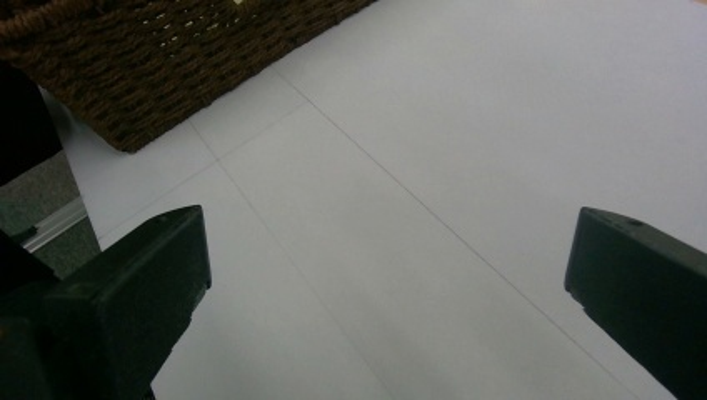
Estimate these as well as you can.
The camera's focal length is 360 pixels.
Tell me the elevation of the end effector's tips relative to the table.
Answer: 0.117 m
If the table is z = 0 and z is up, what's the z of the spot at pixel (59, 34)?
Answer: 0.104 m
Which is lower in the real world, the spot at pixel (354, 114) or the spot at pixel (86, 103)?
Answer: the spot at pixel (354, 114)
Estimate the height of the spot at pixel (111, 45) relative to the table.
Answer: 0.083 m
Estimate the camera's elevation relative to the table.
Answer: 0.217 m
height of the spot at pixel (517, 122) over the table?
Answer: 0.000 m
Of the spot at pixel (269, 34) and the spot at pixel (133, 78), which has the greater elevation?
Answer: the spot at pixel (133, 78)
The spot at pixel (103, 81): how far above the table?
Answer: 0.065 m
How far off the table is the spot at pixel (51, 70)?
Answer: 0.088 m
